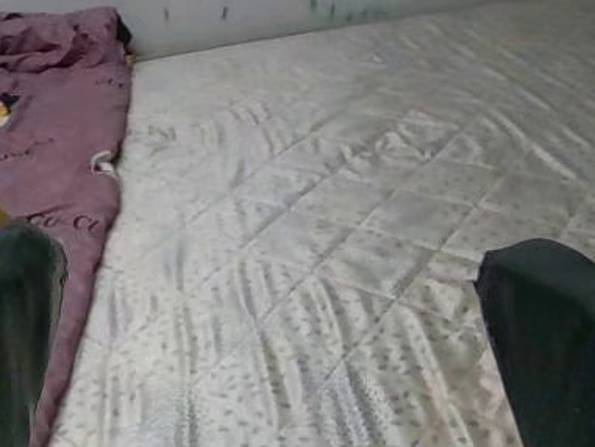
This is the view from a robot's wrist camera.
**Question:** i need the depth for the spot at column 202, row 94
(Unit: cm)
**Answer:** 113.9 centimetres

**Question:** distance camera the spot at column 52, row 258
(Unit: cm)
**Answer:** 9.0 centimetres

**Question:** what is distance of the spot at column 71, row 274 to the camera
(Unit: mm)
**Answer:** 690 millimetres

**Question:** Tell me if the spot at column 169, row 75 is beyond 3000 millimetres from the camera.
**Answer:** no

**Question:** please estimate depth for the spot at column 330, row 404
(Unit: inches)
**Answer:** 21.5 inches

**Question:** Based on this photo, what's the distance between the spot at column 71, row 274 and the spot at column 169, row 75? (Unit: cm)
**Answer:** 65.1 centimetres

